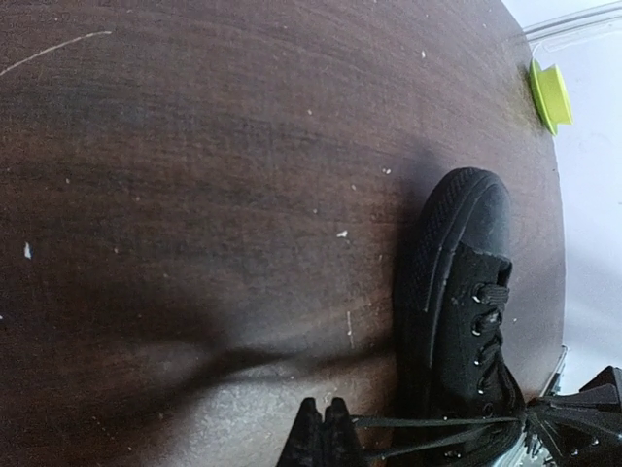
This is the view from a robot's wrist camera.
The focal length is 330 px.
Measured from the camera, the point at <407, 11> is 19.8 cm away.
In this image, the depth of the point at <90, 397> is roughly 7.7 cm.
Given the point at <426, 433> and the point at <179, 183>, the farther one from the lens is the point at <426, 433>.
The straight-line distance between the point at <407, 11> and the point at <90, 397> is 28.7 cm.
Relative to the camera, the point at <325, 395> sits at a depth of 13.6 cm.
